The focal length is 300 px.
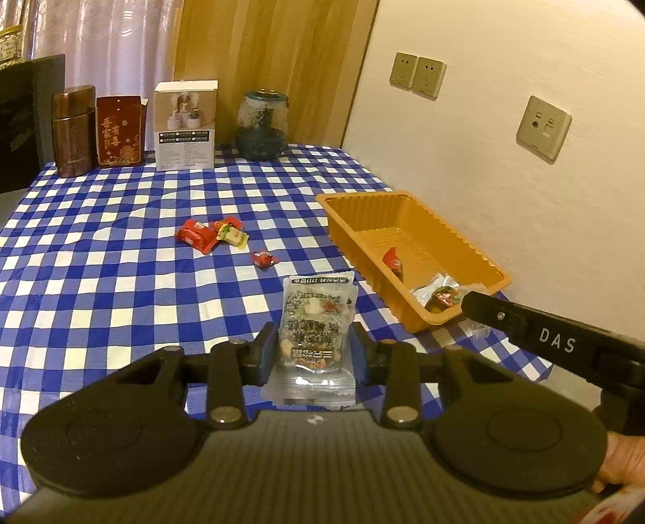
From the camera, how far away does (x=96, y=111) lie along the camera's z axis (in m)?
0.461

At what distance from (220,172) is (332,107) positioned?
402 millimetres

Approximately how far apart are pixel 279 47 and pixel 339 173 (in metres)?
0.368

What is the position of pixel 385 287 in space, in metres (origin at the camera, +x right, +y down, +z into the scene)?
(0.092, 0.042, 0.375)

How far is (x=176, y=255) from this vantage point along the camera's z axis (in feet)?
1.298

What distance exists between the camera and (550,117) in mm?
327

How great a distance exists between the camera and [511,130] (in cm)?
40.6

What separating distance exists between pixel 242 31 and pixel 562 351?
31.26 inches

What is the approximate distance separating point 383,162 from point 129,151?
617 millimetres

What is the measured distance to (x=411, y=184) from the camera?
655 millimetres

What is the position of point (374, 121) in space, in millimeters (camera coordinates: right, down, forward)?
(163, -357, 744)

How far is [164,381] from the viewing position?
0.226 feet

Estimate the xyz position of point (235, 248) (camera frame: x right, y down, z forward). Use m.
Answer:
(-0.115, -0.008, 0.430)

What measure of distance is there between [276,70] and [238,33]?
0.147m

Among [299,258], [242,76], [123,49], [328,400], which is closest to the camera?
[328,400]

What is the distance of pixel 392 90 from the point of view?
657 mm

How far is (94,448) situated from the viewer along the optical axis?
39 millimetres

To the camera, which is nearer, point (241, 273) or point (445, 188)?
point (241, 273)

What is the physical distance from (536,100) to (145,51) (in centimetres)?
154.0

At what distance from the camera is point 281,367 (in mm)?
136

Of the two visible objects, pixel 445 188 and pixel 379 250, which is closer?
pixel 379 250

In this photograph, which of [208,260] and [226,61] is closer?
[208,260]

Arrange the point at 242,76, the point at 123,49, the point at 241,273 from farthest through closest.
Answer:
1. the point at 123,49
2. the point at 242,76
3. the point at 241,273
